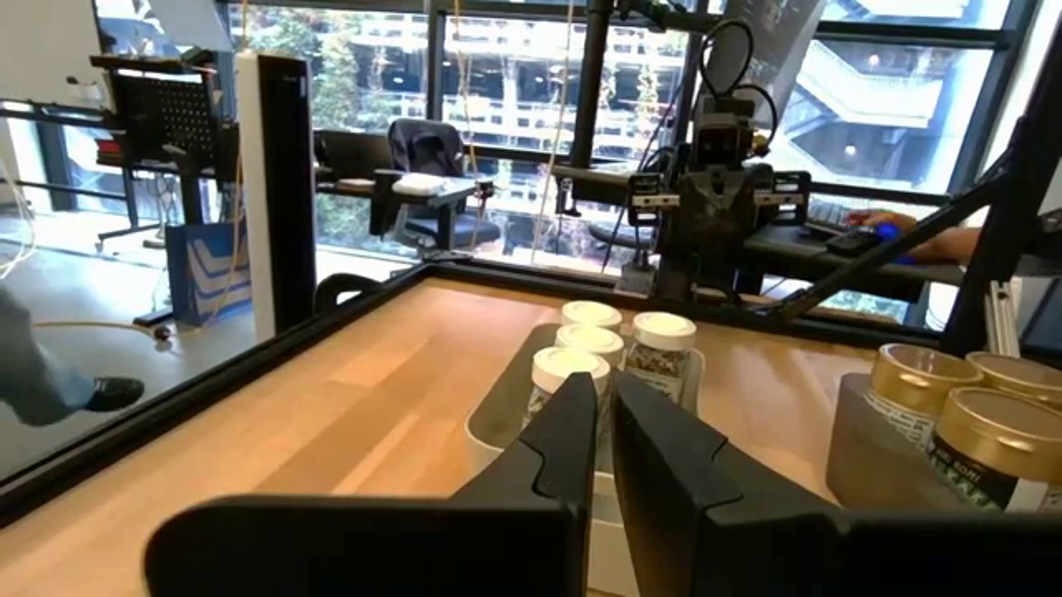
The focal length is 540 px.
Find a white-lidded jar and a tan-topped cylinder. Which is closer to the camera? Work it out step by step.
White-lidded jar: pixel (581, 312), depth ≈ 39.6 cm
Tan-topped cylinder: pixel (1019, 375), depth ≈ 34.3 cm
Depths: 34.3 < 39.6
Answer: tan-topped cylinder
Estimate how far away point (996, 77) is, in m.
2.781
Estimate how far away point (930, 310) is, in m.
0.889
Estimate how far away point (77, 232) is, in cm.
353.8
